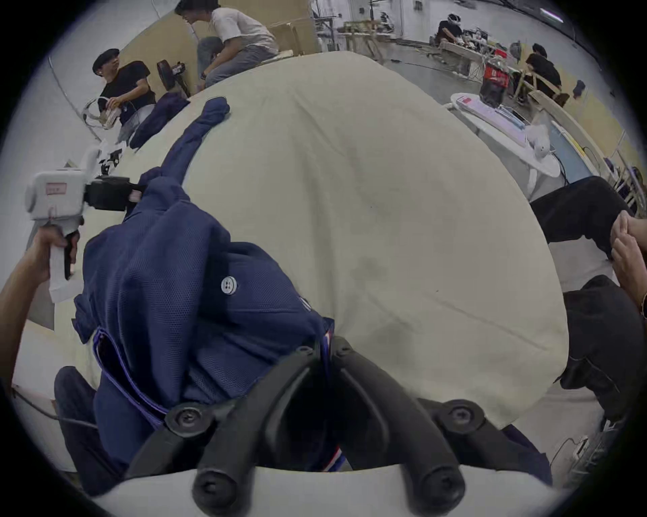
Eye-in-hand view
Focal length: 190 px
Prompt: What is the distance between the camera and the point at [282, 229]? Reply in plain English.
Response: 15.0 cm.

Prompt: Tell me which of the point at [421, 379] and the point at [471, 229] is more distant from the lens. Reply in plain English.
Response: The point at [471, 229] is farther.

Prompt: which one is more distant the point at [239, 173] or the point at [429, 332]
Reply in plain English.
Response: It would be the point at [239, 173].

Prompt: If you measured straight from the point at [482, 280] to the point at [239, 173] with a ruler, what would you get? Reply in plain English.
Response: Around 25.2 cm, point to point.

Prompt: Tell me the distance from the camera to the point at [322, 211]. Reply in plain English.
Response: 15.0 cm or so.

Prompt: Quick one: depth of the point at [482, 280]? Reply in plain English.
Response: Roughly 11.0 cm.

